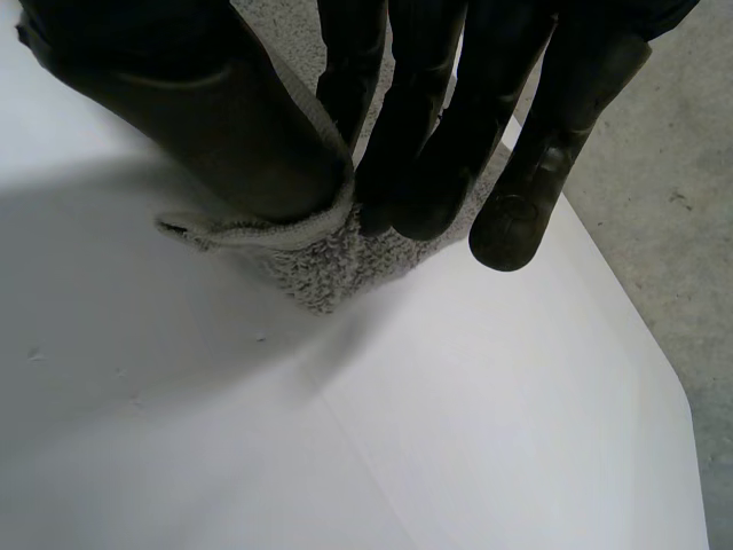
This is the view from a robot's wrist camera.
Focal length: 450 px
Prompt: Along the viewing direction, how far away is the surface at (293, 490) in centimeters? Leave out the unit.
Response: 13.9

Prompt: How far away from the viewer does the surface at (339, 499) sit in centimeters? Leave out the unit.
Response: 14.8

Prompt: How far apart are the surface at (76, 320) and the surface at (293, 490) in real space, point to point in centimeters? Leave out the unit.
Response: 8.0

Prompt: In this photo, does the surface at (76, 320) lie less than 16 cm from the point the shot was taken from?
Response: yes

Prompt: The surface at (568, 480): less than 20 cm from camera?
Response: no

Prompt: how far away is the surface at (39, 432) from the camera in this shot
(in centimeters) Leave out the unit.
Response: 10.4

Prompt: Based on this photo, what's the distance between the surface at (39, 432) and the surface at (586, 431) in centimeters? Leave out the unit.
Response: 31.5

